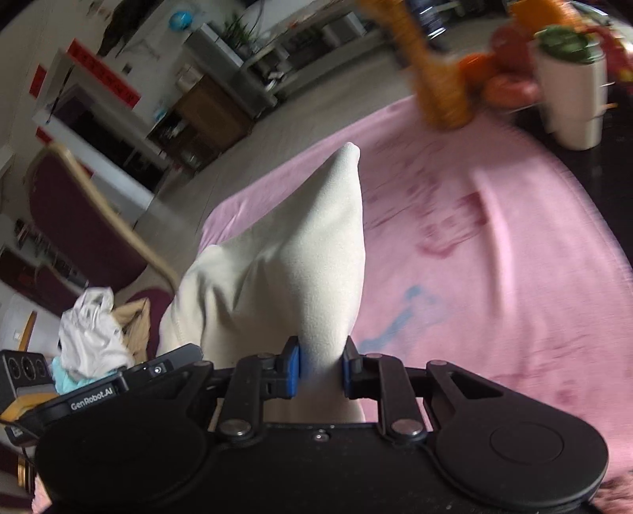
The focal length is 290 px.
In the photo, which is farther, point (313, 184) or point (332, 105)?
point (332, 105)

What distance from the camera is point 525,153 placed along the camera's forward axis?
291 millimetres

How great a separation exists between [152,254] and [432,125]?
0.667 meters

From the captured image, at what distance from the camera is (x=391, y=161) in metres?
0.436

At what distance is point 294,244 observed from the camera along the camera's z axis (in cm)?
13.4

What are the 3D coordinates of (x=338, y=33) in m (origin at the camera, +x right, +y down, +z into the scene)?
(0.128, -1.731, 1.609)

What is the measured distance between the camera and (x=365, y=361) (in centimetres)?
10.2

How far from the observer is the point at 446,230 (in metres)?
0.325

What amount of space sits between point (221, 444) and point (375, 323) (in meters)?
0.289

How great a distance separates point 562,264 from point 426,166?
23.9 cm

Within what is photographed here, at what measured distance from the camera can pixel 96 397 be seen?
0.418 ft

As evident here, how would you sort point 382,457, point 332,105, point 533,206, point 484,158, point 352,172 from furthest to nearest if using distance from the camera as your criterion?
point 332,105 → point 484,158 → point 533,206 → point 352,172 → point 382,457

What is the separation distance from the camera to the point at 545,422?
0.049 m

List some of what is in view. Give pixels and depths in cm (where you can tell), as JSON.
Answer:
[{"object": "orange bottle", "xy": [439, 87], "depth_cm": 33.4}, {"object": "pink blanket", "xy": [494, 276], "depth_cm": 26.4}, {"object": "maroon chair", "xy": [79, 229], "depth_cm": 60.3}, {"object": "white cup", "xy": [574, 95]}]

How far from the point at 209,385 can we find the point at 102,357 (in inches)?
21.46

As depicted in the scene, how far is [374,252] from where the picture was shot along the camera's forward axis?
0.375 metres

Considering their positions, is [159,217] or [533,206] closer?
[533,206]

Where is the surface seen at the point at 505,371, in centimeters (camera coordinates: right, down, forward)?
(16.8, 9.2, 21.7)
